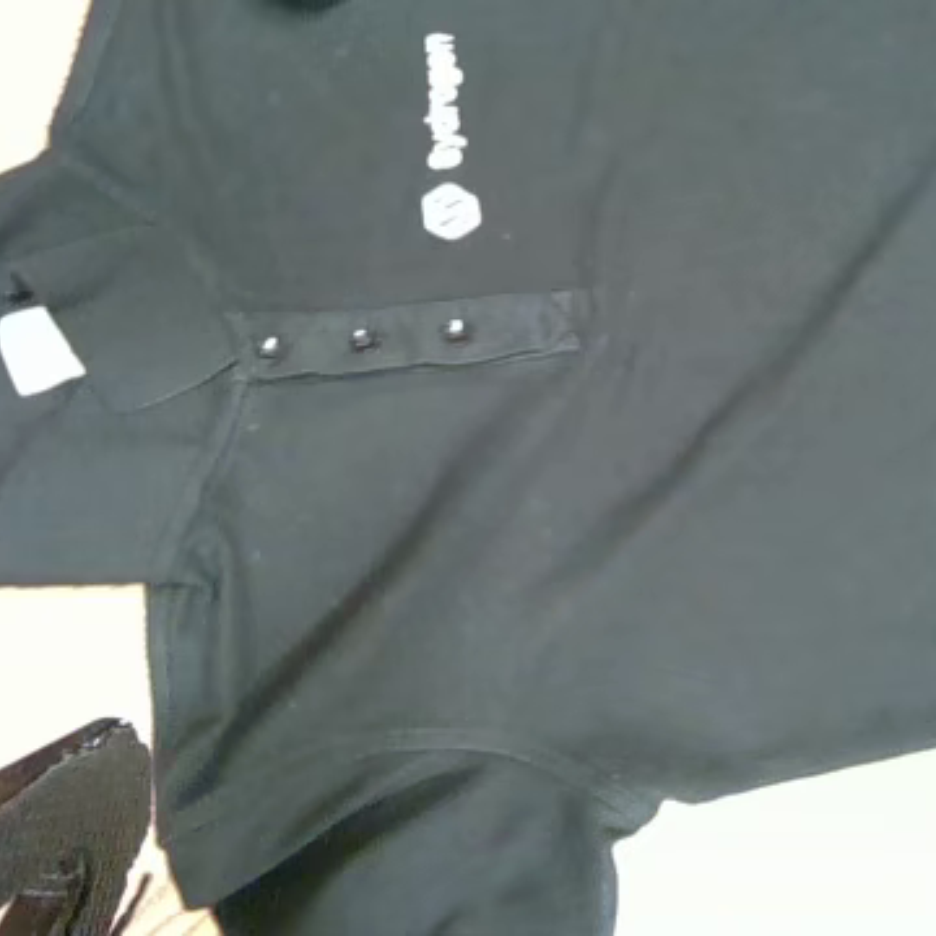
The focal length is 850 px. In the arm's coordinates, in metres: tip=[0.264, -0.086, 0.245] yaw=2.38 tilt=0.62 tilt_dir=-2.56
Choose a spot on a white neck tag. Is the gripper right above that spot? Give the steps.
White neck tag: pixel (37, 349)
Where the gripper would land: (449, 645)
Gap right in the image ≈ -0.166 m
Gap up in the image ≈ 0.113 m
Image right, in the arm's axes = (cos(yaw), sin(yaw)) = (cos(2.38), sin(2.38)) = (-0.724, 0.690)
Image up, in the arm's axes = (-sin(yaw), cos(yaw)) = (-0.690, -0.724)
Move = gap right · image right + gap up · image up = -0.166 · (-0.724, 0.690) + 0.113 · (-0.690, -0.724) = (0.042, -0.196) m
Target = tip + move = (0.264, -0.086) + (0.042, -0.196) = (0.306, -0.282) m
Length of the move = √(0.042² + (-0.196)²) = 0.200 m
Lined up (within 0.02 m)? 0.200 ≥ 0.02, so no
